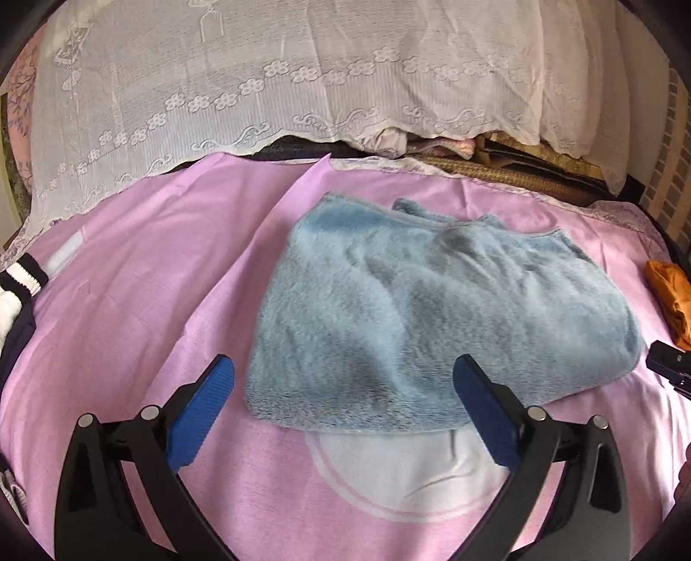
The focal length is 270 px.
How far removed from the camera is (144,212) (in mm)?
325

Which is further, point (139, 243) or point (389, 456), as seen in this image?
point (139, 243)

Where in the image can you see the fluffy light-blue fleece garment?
[432,319]

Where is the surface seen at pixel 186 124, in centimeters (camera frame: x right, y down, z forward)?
(-34.1, -34.7, 42.8)

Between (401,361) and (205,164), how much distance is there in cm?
48.3

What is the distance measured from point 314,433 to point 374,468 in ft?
0.134

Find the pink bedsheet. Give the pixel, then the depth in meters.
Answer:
(151, 268), 0.236 meters

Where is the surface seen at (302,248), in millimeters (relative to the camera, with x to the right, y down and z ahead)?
(-32, -27, 207)

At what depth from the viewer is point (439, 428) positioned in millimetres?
126

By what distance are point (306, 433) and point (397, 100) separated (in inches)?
21.90

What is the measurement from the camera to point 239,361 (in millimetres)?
171

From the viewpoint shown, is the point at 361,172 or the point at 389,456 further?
the point at 361,172

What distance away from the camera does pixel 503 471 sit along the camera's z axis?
10.3 cm

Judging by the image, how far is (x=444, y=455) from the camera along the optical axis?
0.117 meters

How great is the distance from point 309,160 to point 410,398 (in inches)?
18.76

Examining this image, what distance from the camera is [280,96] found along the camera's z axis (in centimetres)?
43.5

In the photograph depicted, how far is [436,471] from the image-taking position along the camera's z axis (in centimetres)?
11.2

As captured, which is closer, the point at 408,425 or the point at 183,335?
the point at 408,425

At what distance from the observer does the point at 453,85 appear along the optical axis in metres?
0.382
